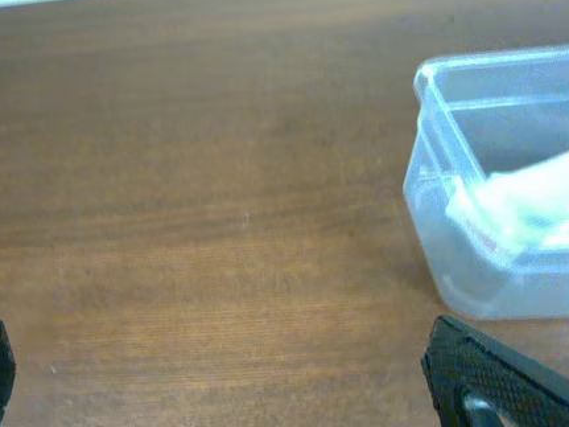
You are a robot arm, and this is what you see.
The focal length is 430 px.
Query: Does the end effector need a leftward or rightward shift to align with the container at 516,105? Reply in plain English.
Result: In this image, the container at 516,105 sits on the gripper's right.
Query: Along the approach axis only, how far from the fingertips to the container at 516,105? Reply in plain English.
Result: The approach-axis offset between the TCP and the container at 516,105 is 197 millimetres.
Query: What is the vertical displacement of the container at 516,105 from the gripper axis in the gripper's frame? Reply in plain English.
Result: In the wrist camera image, the vertical offset of the container at 516,105 from the gripper's pointing line is 2 millimetres up.
